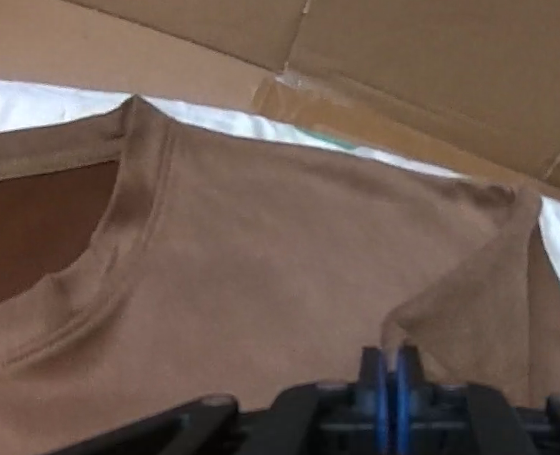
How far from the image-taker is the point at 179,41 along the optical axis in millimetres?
368

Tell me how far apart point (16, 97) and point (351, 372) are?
215 mm

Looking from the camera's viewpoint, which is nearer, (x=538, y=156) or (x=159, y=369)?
(x=159, y=369)

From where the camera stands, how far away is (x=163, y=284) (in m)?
0.211

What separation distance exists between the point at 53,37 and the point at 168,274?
0.230 metres

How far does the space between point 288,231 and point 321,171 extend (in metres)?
0.042

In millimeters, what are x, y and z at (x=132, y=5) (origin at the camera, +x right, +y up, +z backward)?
(-117, 163, -361)

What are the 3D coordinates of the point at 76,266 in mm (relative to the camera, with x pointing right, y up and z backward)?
(-83, -15, -202)

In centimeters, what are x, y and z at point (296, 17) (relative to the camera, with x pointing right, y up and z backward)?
(0.7, 14.3, -34.0)

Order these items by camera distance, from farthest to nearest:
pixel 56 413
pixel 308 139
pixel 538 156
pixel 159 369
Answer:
pixel 538 156 > pixel 308 139 > pixel 159 369 > pixel 56 413

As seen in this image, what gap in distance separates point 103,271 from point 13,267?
38 millimetres

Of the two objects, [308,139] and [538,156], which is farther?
[538,156]

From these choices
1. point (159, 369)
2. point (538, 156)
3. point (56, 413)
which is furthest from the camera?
point (538, 156)

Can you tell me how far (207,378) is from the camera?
0.627 feet

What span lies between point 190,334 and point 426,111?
0.804ft

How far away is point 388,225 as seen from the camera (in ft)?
0.853

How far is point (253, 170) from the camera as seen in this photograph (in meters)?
0.254

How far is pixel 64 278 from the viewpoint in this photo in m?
0.196

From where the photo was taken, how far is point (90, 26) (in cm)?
35.5

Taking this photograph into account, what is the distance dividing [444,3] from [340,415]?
11.25 inches

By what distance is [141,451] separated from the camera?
81 mm

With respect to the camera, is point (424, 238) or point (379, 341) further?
point (424, 238)

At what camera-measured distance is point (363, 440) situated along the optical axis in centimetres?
9.5
